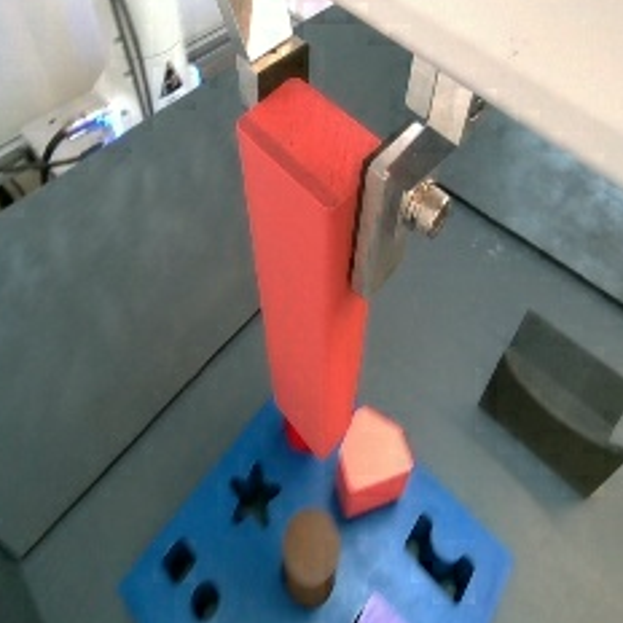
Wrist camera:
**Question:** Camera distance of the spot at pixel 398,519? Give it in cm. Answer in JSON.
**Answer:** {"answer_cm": 36.1}

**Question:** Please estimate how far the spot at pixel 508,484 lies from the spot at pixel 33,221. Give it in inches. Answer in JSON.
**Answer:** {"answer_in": 19.8}

